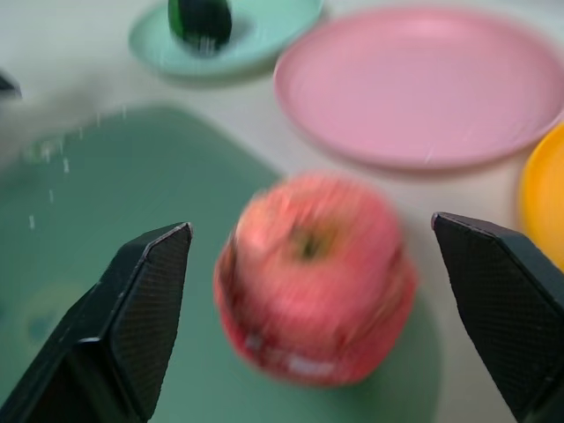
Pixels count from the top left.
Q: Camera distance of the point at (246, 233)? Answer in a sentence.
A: The depth is 11.0cm.
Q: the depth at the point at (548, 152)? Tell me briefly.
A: Looks like 19.3cm.
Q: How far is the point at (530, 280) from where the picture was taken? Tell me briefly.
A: Looks like 6.4cm.
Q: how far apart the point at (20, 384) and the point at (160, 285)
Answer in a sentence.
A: I get 2.9cm.
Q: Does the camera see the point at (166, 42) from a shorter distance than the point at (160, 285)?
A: no
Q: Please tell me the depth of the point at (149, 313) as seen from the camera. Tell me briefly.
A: About 6.9cm.
